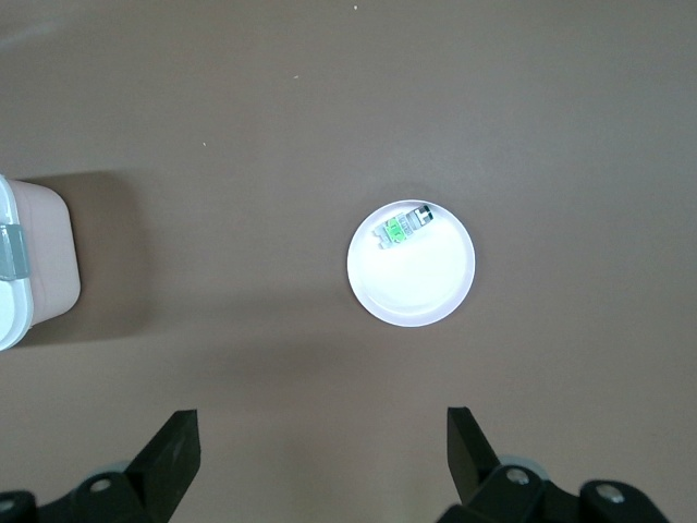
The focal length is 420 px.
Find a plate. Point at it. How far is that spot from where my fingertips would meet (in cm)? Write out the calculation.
Where the fingertips would meet: pixel (323, 416), depth ≈ 16.4 cm
Plate: pixel (410, 283), depth ≈ 63.1 cm
Ahead = object depth - fingertip depth = 63.1 - 16.4 = 46.7 cm
Right of the fingertips ≈ 9.9 cm
Down from the fingertips ≈ -2.9 cm
Distance = sqrt(ahead^2 + right^2 + down^2) = sqrt(46.7^2 + 9.9^2 + (-2.9)^2) = 47.8 cm
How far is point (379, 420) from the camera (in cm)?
65.4
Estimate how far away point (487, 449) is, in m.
0.118
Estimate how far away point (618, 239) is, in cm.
61.5
